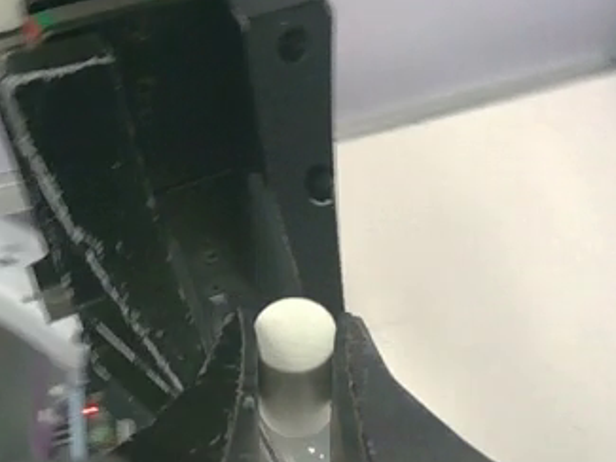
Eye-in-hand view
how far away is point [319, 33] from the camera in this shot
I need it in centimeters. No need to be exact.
16 cm.
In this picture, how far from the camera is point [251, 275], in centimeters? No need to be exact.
20 cm.
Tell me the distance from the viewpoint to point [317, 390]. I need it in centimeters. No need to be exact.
13 cm.
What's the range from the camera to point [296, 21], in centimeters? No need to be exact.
15 cm.
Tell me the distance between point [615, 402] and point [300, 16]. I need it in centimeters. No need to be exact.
45 cm.
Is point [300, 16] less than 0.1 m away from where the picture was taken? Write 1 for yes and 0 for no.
0
